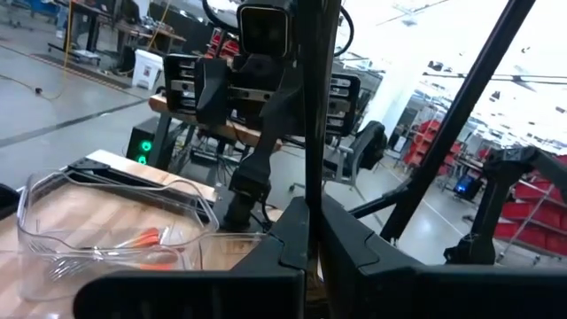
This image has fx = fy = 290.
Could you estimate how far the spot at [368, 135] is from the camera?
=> Looks like 2.925 m.
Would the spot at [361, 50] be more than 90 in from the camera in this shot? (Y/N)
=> Y
